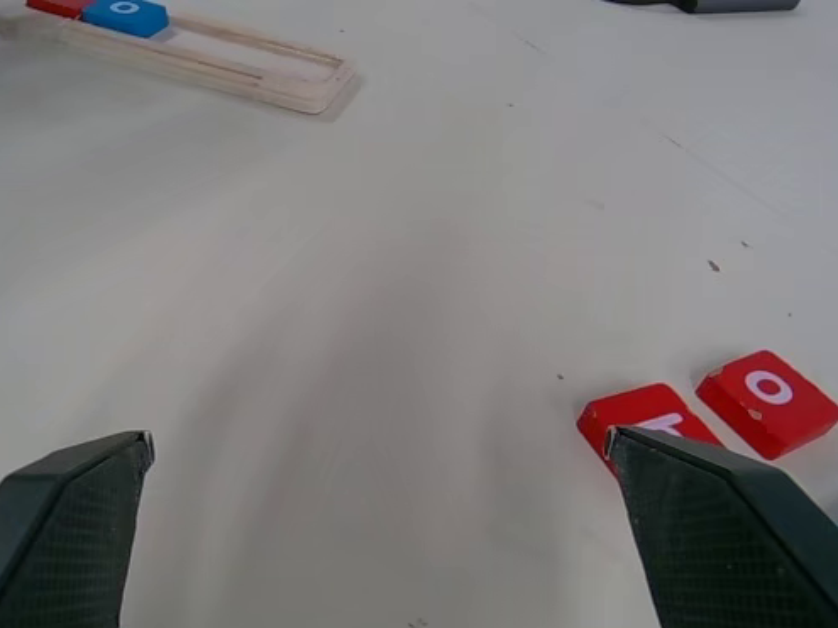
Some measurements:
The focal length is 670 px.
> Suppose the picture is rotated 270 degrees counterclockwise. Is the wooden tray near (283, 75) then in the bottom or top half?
top
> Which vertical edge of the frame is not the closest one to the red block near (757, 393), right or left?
left
